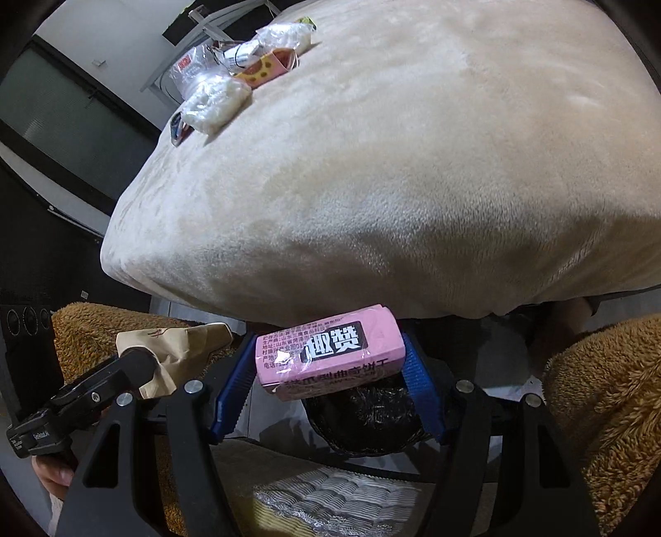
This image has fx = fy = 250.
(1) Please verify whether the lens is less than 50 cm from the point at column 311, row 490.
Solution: Yes
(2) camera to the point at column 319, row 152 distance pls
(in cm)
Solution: Maybe 11.8 cm.
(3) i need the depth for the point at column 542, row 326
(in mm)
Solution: 315 mm from the camera.
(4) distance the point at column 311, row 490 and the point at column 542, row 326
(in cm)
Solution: Just about 45.9 cm.
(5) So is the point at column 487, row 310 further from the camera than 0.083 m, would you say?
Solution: Yes
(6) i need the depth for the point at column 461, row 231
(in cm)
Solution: I'd estimate 9.7 cm.
